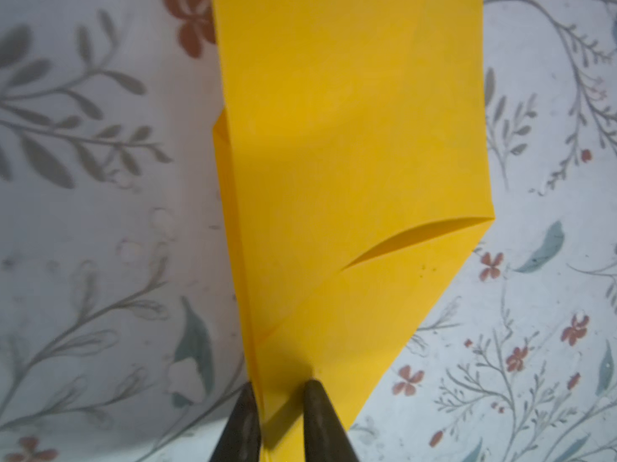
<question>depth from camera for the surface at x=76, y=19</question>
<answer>approx. 0.062 metres</answer>
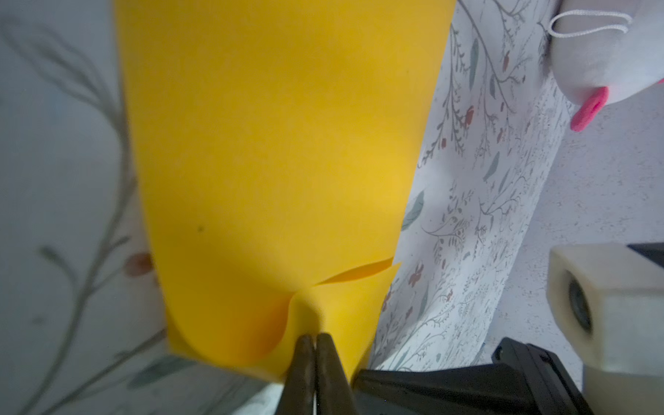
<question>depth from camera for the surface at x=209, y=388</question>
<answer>approx. 0.070 metres</answer>
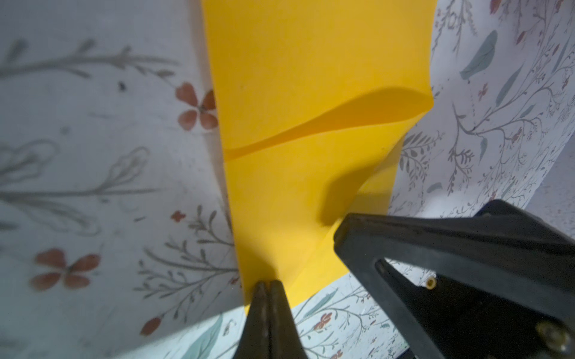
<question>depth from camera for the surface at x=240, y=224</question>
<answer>approx. 0.075 metres</answer>
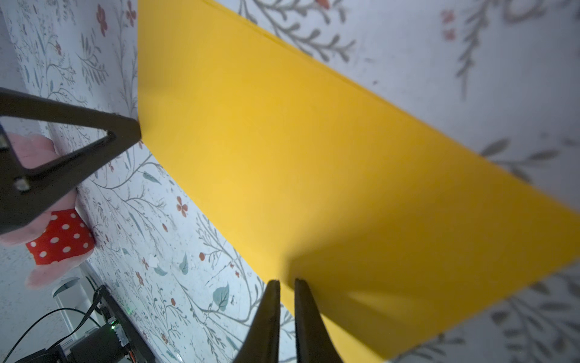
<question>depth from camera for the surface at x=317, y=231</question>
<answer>approx. 0.083 metres</answer>
